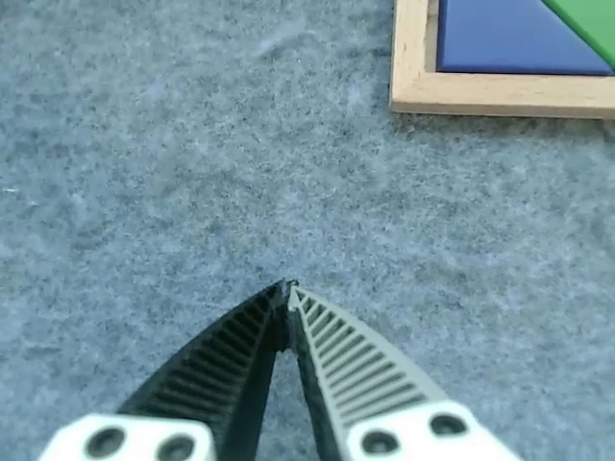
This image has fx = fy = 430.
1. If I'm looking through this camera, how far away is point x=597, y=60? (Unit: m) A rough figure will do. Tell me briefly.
The range from the camera to point x=597, y=60 is 0.12 meters.
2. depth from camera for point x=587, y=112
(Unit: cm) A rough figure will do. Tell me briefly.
Point x=587, y=112 lies at roughly 13 centimeters from the camera.
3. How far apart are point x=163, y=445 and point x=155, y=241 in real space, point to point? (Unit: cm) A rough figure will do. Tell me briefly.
The 3D distance between point x=163, y=445 and point x=155, y=241 comes to 8 centimeters.
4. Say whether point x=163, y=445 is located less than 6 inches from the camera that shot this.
Yes
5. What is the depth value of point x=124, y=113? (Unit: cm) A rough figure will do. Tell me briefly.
Point x=124, y=113 appears at a camera distance of 14 centimeters.
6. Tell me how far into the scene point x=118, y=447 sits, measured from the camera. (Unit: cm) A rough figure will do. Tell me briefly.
Relative to the camera, point x=118, y=447 sits at a depth of 7 centimeters.
